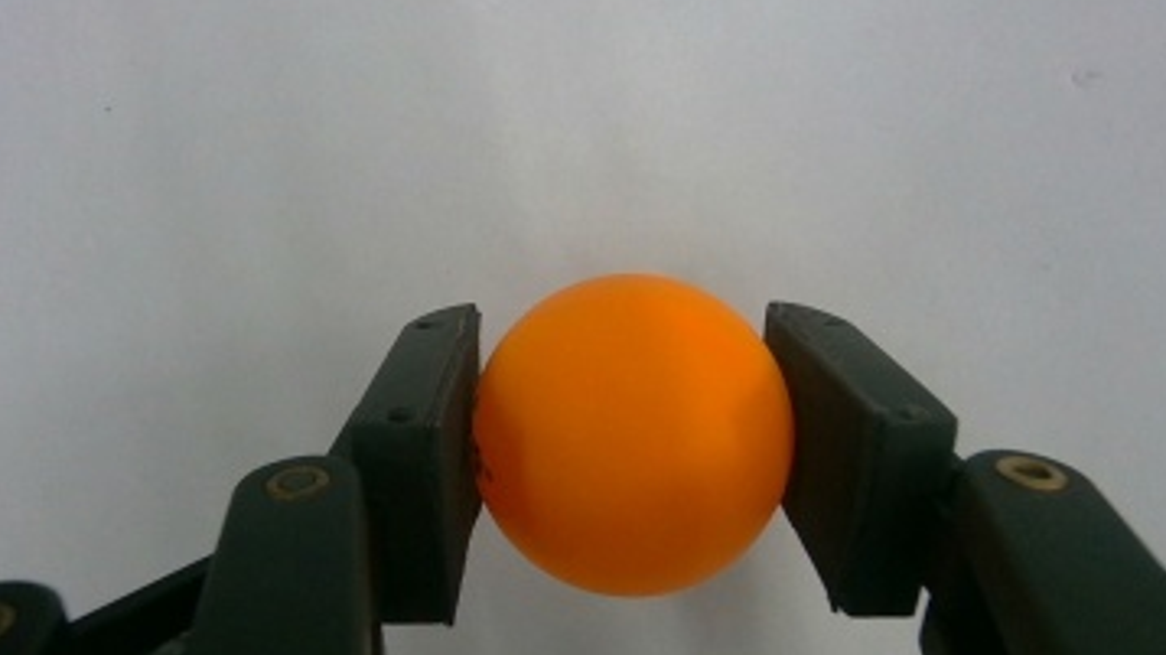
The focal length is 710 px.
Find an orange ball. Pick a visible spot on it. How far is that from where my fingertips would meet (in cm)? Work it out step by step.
Where the fingertips would meet: pixel (628, 418), depth ≈ 11.2 cm
Orange ball: pixel (633, 418), depth ≈ 8.5 cm
Forward = object depth - fingertip depth = 8.5 - 11.2 = -2.7 cm
Right of the fingertips ≈ -0.1 cm
Down from the fingertips ≈ -0.2 cm
Total distance = sqrt(forward^2 + right^2 + down^2) = sqrt((-2.7)^2 + (-0.1)^2 + (-0.2)^2) = 2.7 cm
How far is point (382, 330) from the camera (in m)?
0.135
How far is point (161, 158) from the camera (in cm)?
13.6
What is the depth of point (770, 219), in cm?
13.2
